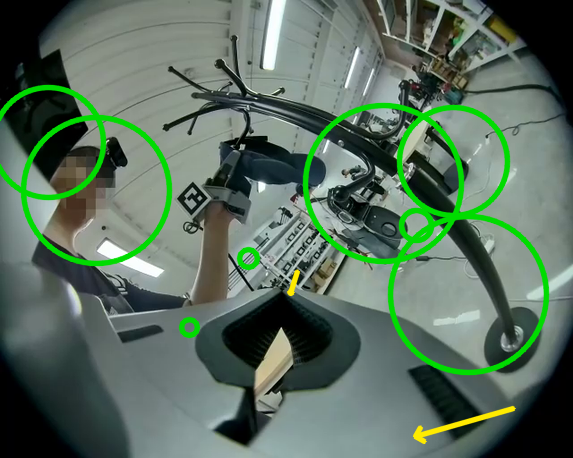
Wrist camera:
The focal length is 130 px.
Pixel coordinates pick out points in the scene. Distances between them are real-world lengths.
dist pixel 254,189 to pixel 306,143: 7.5 feet
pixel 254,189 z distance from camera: 10.1 feet
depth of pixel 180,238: 7.2 feet
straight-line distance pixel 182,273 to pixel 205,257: 11.4 feet
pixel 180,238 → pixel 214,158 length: 5.2 feet
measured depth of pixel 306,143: 12.3 feet
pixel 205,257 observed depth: 0.9 feet
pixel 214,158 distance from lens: 6.1 feet
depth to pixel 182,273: 8.7 feet
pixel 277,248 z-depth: 12.0 feet
